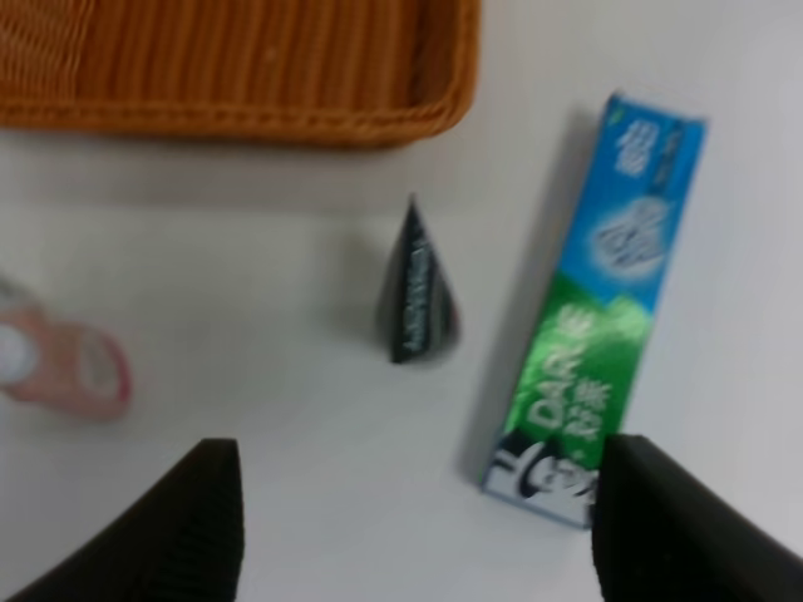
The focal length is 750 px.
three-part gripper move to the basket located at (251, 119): Left 7.7 cm, up 1.5 cm, forward 28.6 cm.
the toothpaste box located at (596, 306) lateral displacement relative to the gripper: Right 9.9 cm.
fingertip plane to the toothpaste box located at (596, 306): 26.3 cm.
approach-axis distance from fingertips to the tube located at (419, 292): 22.0 cm.
